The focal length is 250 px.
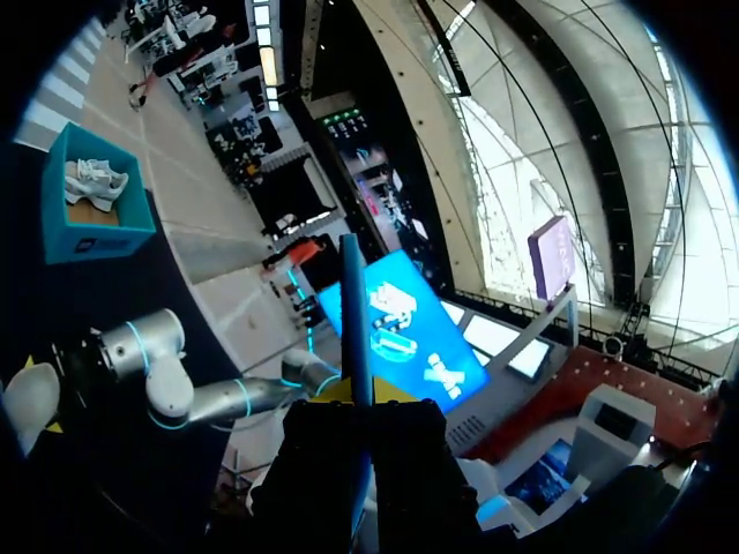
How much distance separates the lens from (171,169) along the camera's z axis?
7.712 feet

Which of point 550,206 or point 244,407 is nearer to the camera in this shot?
point 244,407

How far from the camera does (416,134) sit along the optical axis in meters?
5.357

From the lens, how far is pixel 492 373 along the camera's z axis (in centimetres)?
178.5

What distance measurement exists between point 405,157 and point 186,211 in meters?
5.310

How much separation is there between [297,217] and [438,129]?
465.6cm

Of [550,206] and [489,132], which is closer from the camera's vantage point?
[550,206]

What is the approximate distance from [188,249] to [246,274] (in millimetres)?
1824

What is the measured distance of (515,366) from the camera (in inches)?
97.75

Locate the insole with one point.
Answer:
(353, 311)

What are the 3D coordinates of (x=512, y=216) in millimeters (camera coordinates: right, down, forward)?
(3382, -1552, 4850)

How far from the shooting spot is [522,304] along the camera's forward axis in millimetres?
4608

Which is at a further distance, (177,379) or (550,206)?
(550,206)

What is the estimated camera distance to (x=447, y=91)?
185.89 inches

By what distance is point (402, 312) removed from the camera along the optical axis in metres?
1.476

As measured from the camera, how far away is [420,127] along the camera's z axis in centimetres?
513.8

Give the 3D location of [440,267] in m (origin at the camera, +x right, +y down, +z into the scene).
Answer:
(2.140, -0.455, 6.934)

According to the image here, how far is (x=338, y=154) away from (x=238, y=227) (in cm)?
340.3
